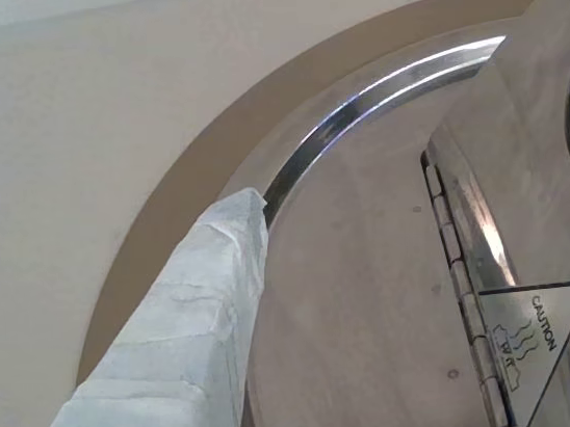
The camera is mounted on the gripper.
**Question:** Tell me how far into the scene the surface at (212, 145) sits, measured from the camera. (Unit: centimetres)
**Answer:** 25.0

**Question:** If I'm looking through this camera, how far away is the surface at (356, 263)? (Unit: centimetres)
**Answer:** 20.3

**Question:** Find the distance between the surface at (356, 263) and the surface at (212, 145). (Unit: centimetres)
**Answer:** 7.7

**Question:** How far does the camera sit from the surface at (481, 41)? (Unit: centimetres)
**Answer:** 25.4

**Question:** how far away is the surface at (117, 135) from the camera in this shot
(Unit: centimetres)
**Answer:** 27.6

